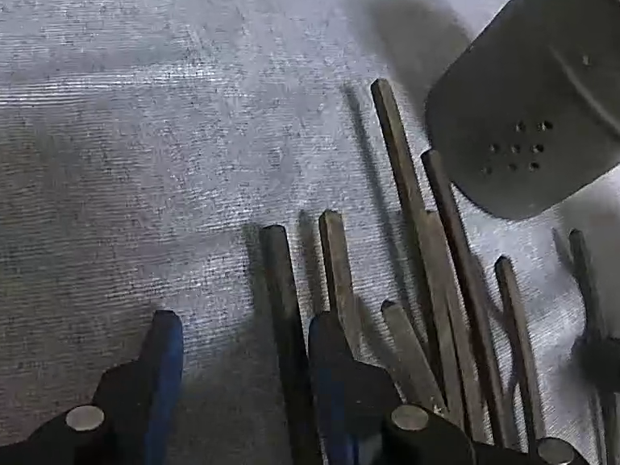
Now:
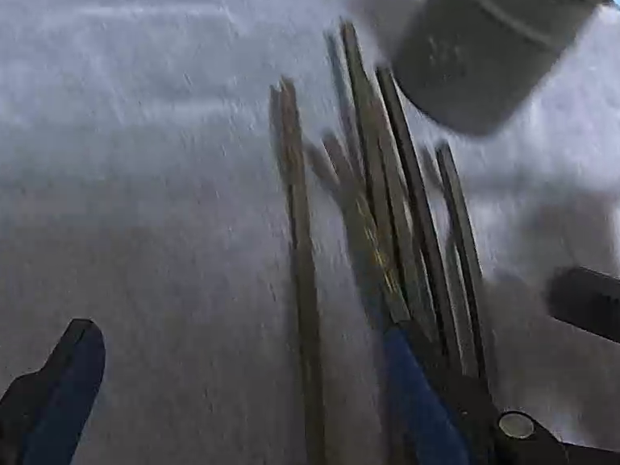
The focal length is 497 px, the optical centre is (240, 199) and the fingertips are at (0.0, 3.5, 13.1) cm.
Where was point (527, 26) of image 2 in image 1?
out of view
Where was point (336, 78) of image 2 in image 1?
[369, 169]
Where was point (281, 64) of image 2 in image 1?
[292, 149]
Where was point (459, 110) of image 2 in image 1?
[513, 198]
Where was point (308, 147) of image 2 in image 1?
[359, 308]
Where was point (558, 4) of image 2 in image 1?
out of view
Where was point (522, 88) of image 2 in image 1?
[588, 178]
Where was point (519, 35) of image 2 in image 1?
[610, 131]
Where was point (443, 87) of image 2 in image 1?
[502, 179]
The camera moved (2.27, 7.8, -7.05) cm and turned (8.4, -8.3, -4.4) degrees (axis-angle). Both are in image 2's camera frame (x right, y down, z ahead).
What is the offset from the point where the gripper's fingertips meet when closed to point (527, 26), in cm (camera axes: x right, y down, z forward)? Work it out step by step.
In image 1: out of view, so can't triangulate
Depth by eye ≈ 18.0 cm
Right of the camera ≈ 12.5 cm
Down from the camera ≈ -7.5 cm
Offset = (right, down, depth) − fingertips = (12.5, -7.5, 18.0) − (0.0, 3.5, 13.1) = (12.5, -11.0, 4.9) cm
Between the fingers? no
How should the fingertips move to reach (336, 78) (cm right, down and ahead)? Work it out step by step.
In image 1: (369, 169)
Lens distortion: small
Corrected for the turn = (369, 169) rotated by (-8.4, 8.3, 4.4) degrees = (449, 256)
Parallax in y = 256 − 78 = 178 px
Pixels from centre = 256 − 199 = 57 px
Depth = (focal length × move down − pixels from centre × move ahead) / parallax = (497 × 7.8 − 57 × (-7.05)) / 178 = (3876.6 − (-401.85)) / 178 = 4278.45 / 178 = 24.0 cm
Right of the camera ≈ 4.8 cm
Down from the camera ≈ -6.1 cm
Offset = (right, down, depth) − fingertips = (4.8, -6.1, 24.0) − (0.0, 3.5, 13.1) = (4.8, -9.6, 10.9) cm
Between the fingers? no
